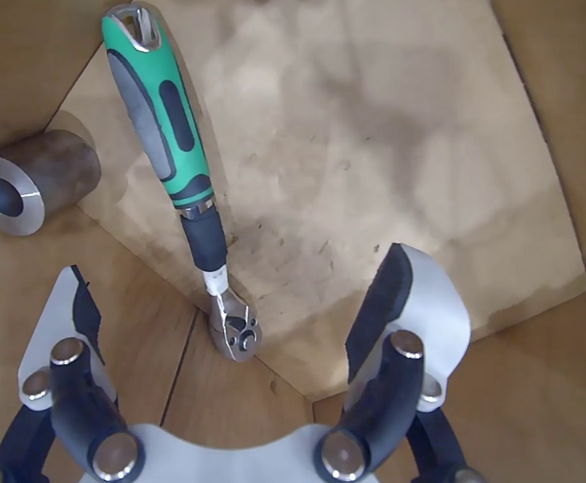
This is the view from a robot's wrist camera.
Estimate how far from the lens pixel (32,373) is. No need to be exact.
3 in.
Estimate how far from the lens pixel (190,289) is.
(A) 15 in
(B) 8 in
(B) 8 in
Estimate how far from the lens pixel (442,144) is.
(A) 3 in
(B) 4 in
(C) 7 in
(C) 7 in
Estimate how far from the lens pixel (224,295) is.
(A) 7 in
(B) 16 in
(A) 7 in
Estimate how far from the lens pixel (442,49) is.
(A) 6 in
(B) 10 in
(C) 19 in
(A) 6 in
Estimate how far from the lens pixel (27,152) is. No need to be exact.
5 in.
